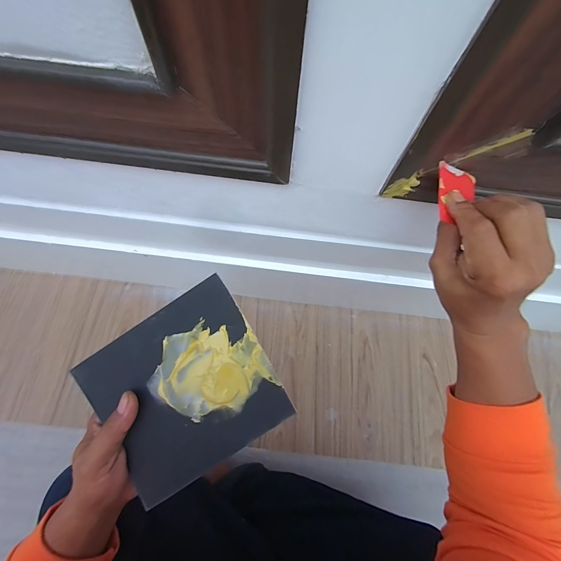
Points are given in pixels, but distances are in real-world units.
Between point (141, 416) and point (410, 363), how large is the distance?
56.1 cm

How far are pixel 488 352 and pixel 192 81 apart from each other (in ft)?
1.136

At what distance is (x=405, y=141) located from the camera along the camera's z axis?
24.7 centimetres

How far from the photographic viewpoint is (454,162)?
0.879ft

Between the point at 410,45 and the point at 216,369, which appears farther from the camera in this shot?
the point at 216,369

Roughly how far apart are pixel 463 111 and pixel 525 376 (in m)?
0.244

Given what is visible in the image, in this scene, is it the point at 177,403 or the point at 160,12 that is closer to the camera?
the point at 160,12

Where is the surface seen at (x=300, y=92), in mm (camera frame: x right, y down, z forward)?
(15, -138, 216)

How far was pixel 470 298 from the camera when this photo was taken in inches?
9.77

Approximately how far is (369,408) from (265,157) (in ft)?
1.770

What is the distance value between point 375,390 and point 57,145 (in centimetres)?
64.9

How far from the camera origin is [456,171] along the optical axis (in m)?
0.272

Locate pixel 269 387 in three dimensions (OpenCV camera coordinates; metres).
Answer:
(-0.011, 0.100, 0.276)

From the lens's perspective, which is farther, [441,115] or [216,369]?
[216,369]

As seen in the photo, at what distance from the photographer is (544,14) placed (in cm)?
16.2

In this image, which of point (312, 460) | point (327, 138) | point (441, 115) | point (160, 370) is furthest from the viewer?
point (312, 460)

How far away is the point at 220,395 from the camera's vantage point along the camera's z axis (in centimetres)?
27.7

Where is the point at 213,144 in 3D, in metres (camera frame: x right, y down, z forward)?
(-0.063, -0.128, 0.277)

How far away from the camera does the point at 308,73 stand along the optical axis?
203mm

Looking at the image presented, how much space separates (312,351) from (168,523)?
369mm

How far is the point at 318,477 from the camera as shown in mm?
557

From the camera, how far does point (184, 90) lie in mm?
231

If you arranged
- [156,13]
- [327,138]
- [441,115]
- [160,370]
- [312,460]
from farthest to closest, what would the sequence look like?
[312,460]
[160,370]
[327,138]
[441,115]
[156,13]
